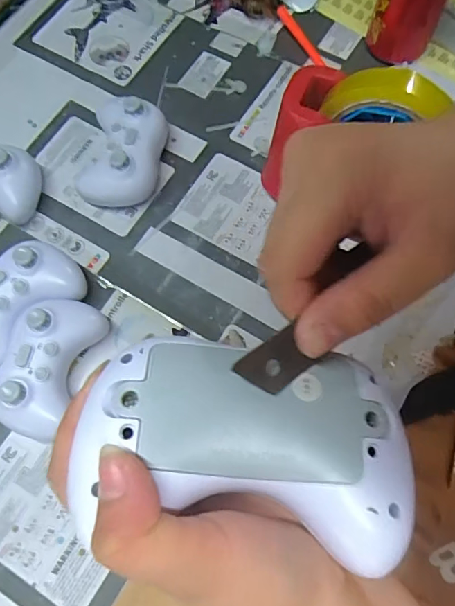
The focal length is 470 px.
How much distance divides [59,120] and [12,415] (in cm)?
30.8

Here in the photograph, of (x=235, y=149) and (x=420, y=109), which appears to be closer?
(x=420, y=109)

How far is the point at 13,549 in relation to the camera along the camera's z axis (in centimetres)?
35.3

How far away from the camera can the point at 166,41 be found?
1.762 feet

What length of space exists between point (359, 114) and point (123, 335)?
260 mm

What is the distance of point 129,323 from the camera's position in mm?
417

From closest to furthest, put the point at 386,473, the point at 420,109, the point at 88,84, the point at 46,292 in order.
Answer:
the point at 386,473
the point at 420,109
the point at 46,292
the point at 88,84

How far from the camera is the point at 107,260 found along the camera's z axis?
440mm

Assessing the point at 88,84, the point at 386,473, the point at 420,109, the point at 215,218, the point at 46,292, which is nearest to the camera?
the point at 386,473

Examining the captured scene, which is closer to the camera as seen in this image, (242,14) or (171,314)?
(171,314)

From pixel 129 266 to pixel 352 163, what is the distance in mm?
324

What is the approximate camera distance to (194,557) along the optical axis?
5.05 inches

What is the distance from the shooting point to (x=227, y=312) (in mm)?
421

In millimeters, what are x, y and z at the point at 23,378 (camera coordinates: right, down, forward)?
(-156, 58, 358)

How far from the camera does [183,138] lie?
488 millimetres

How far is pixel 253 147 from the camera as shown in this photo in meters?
0.48

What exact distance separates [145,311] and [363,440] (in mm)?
294

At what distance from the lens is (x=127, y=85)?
515 millimetres

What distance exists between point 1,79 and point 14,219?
18.5 cm

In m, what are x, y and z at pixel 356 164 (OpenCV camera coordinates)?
(0.038, -0.040, 0.141)

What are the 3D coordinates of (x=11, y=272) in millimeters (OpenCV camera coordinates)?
(-179, -25, 388)

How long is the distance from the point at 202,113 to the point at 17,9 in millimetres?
264

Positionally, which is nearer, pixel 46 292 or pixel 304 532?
pixel 304 532
